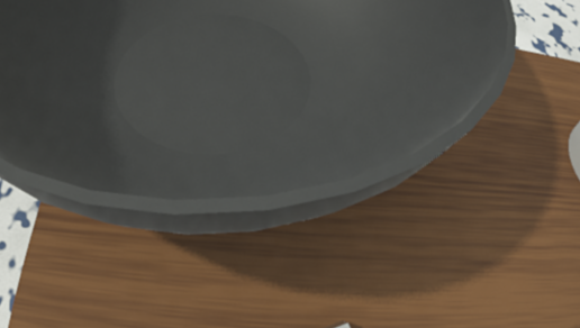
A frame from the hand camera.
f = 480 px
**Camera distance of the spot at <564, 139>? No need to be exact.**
20 centimetres.

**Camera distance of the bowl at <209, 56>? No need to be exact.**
20 centimetres.

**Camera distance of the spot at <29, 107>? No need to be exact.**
15 centimetres.

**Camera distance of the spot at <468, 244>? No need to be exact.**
16 centimetres.

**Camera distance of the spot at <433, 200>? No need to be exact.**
17 centimetres.

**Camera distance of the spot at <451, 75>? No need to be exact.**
15 centimetres.

